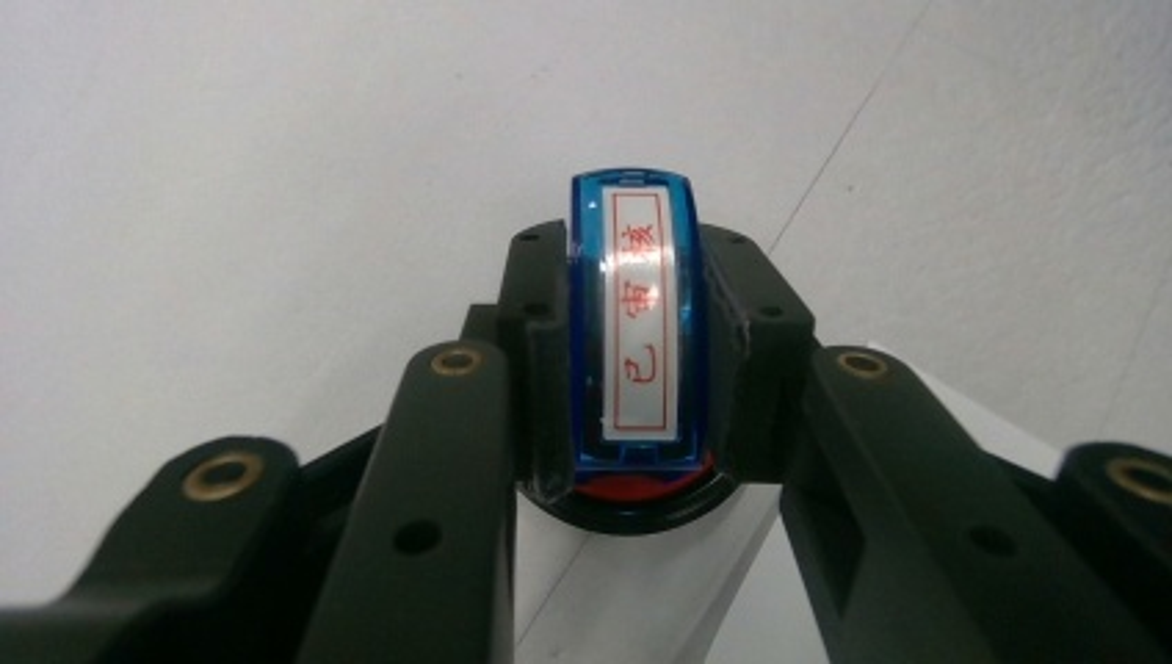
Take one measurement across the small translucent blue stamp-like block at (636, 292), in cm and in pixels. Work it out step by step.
Physical span: about 5.4 cm
Endpoints: (632, 169), (642, 473)
Apparent span = sqrt((642 - 632)^2 + (473 - 169)^2) = 304 px
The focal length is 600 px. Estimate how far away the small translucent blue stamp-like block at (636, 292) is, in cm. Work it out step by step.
Distance = focal length * physical span / apparent span = 600 * 5.4 / 304 = 10.7 cm
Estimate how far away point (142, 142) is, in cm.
17.1
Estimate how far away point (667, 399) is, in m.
0.10
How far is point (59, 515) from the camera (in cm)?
13.8
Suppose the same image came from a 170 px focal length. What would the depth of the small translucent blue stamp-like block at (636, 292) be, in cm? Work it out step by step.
Distance = focal length * physical span / apparent span = 170 * 5.4 / 304 = 3.0 cm
